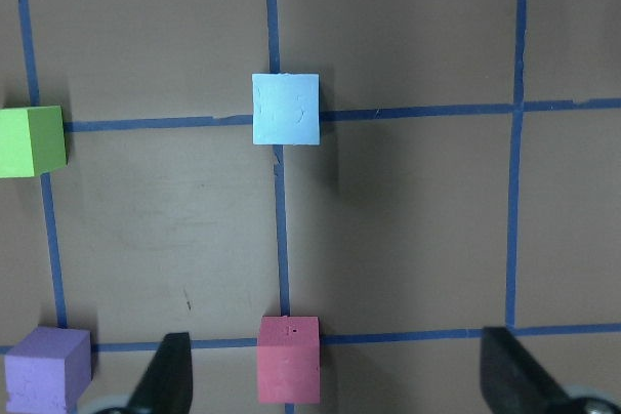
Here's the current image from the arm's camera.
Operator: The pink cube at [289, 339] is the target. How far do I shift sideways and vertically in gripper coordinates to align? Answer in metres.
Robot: left: 0.019 m, then down: 0.147 m
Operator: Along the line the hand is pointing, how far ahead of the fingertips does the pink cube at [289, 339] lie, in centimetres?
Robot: 30.3 cm
